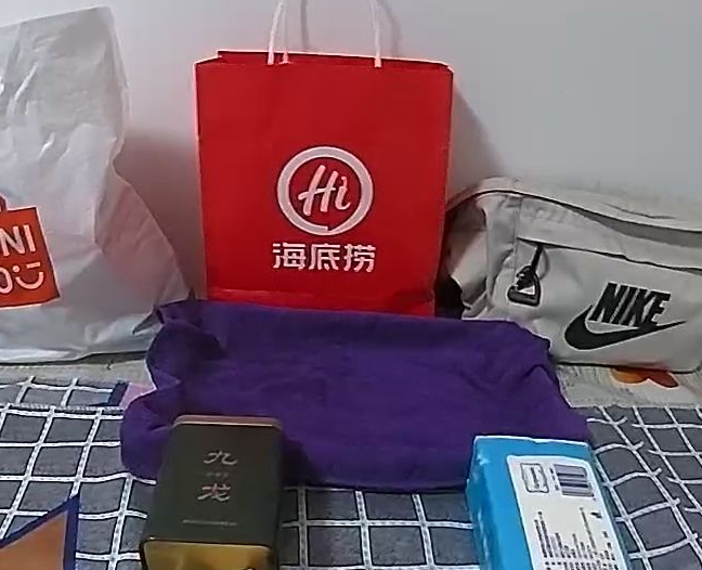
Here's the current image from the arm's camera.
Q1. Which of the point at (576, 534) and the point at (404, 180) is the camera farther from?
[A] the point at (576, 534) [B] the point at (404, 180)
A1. B

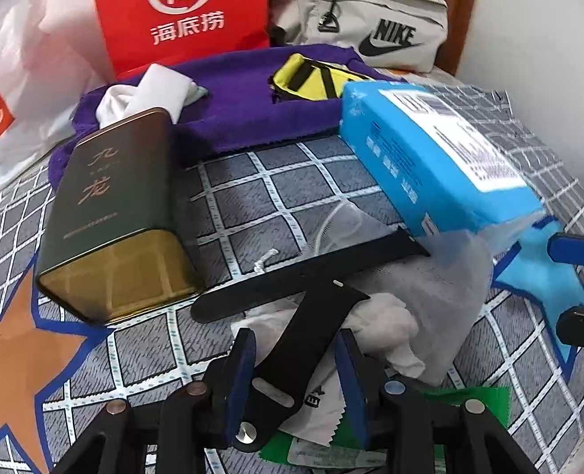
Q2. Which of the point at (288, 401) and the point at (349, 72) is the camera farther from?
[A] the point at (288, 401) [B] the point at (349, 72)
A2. B

